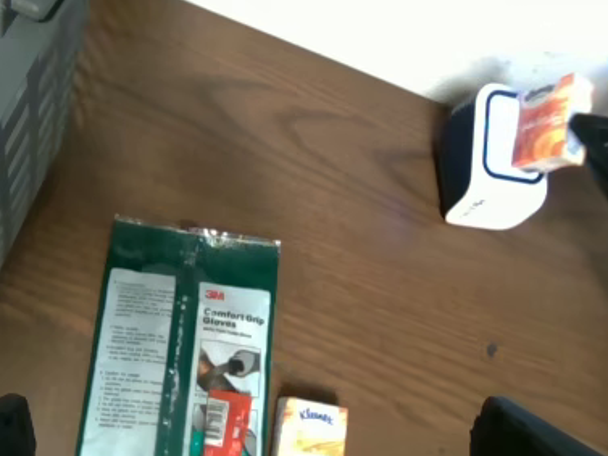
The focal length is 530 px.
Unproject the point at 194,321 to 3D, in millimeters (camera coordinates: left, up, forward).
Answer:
(86, -73, 402)

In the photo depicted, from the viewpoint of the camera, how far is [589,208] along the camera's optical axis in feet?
2.099

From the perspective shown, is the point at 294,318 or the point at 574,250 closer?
the point at 294,318

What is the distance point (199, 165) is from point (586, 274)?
1.422 feet

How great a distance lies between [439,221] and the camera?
547 millimetres

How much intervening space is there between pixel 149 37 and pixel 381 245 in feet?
0.984

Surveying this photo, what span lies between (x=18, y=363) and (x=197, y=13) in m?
0.374

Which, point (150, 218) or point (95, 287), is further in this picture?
point (150, 218)

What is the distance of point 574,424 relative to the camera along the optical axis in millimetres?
517

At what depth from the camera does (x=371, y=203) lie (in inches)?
20.59

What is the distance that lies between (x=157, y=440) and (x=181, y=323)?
0.087 meters

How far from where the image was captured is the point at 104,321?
0.379 meters

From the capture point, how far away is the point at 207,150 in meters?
0.474

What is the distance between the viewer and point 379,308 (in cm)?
48.2

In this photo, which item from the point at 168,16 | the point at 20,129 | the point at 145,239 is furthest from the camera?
the point at 168,16

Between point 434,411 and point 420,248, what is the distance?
0.152 m

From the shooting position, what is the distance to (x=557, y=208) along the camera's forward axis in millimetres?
619

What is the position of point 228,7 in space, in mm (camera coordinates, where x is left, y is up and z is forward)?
(79, 226, 535)

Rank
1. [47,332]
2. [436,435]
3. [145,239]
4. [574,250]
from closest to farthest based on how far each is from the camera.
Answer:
[47,332] < [145,239] < [436,435] < [574,250]

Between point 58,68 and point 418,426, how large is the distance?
15.30 inches

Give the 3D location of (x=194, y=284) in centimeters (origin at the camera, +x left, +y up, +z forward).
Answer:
(8.9, -4.5, 41.5)

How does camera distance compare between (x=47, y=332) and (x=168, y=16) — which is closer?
(x=47, y=332)

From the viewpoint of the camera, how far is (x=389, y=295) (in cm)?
49.1
